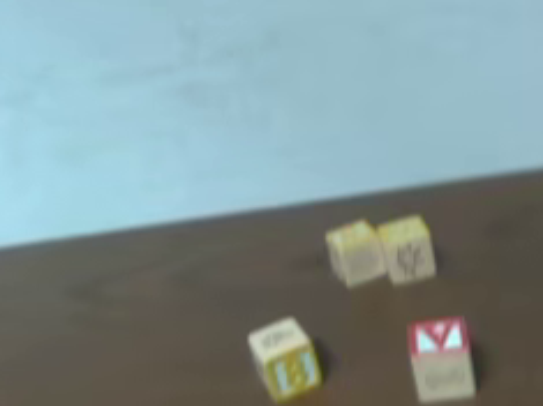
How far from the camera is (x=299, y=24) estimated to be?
578 millimetres

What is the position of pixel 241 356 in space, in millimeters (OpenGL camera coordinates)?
(-19, -96, -462)

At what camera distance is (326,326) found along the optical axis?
47.0 cm

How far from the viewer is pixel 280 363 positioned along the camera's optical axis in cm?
40.5

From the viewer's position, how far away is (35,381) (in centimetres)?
49.8

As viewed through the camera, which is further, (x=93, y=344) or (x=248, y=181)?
(x=248, y=181)

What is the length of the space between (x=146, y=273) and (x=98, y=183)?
122 mm

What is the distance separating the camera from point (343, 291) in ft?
1.638

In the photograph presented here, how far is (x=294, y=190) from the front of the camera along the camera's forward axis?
2.101ft

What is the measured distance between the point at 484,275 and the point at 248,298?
0.161 m

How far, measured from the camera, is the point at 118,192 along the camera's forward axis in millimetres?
679

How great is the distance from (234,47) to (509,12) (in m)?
0.206

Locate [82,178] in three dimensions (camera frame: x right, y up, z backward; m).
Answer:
(-0.171, 0.021, -0.680)

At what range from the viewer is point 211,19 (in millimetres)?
591

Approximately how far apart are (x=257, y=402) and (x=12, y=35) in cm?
39.2

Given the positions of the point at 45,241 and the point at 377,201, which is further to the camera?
the point at 45,241

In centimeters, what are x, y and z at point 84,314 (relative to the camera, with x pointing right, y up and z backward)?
(-14.2, -8.5, -56.6)

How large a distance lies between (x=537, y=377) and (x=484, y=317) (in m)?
0.063

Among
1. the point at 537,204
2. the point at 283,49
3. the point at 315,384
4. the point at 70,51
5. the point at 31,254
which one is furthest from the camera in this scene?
the point at 31,254

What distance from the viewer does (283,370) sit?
16.02 inches

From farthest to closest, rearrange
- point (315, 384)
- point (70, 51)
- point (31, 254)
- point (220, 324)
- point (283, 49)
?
1. point (31, 254)
2. point (70, 51)
3. point (283, 49)
4. point (220, 324)
5. point (315, 384)

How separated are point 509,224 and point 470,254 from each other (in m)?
0.044

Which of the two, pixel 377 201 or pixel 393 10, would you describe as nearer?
pixel 393 10
